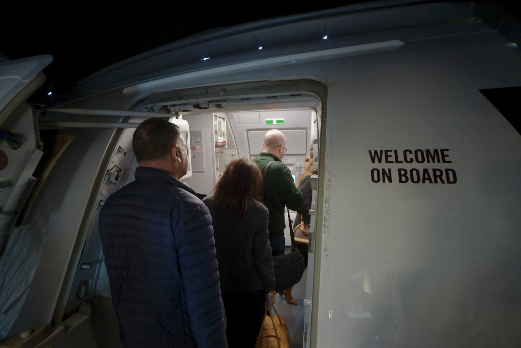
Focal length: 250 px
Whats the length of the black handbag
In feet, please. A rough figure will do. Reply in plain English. It's about 3 feet long.
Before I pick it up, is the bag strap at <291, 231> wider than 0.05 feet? yes
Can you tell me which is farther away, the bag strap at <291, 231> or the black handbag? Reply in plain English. The bag strap, it's more distant.
